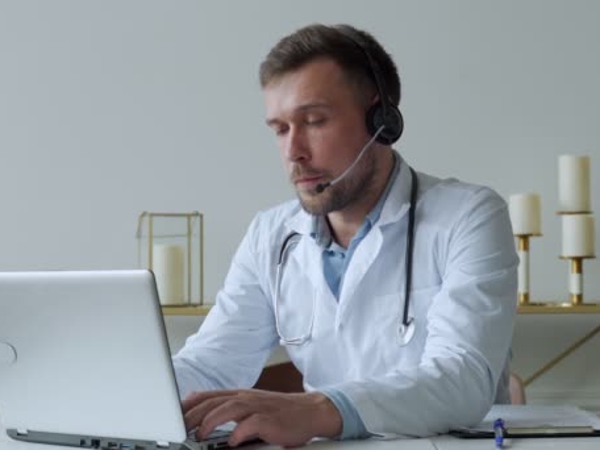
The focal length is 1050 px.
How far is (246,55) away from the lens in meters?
3.12

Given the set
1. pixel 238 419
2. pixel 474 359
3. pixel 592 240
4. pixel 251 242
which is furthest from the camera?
pixel 592 240

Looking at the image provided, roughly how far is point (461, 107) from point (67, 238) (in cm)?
123

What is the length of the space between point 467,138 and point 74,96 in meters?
1.18

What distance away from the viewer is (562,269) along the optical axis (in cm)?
310

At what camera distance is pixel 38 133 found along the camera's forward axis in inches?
123

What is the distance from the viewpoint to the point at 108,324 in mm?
1194

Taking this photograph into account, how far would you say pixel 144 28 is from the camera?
3.13 m

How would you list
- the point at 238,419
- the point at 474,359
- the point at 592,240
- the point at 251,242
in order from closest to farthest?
the point at 238,419, the point at 474,359, the point at 251,242, the point at 592,240

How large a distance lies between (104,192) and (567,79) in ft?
4.63

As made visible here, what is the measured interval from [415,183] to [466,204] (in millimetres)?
155

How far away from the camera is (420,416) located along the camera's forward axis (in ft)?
4.53

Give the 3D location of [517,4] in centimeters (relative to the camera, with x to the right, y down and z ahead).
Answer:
(64, -65, 312)

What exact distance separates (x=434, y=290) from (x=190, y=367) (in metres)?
0.44

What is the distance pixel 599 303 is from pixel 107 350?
6.68ft

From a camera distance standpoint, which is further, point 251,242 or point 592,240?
point 592,240

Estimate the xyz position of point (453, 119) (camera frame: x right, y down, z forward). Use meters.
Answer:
(0.45, -0.31, 3.12)

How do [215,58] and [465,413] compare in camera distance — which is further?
[215,58]

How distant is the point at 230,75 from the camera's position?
3.12 meters

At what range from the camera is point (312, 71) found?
6.14 feet

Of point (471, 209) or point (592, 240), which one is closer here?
point (471, 209)

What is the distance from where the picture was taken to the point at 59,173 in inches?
123

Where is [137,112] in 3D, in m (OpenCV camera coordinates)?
(-0.48, -0.33, 3.12)
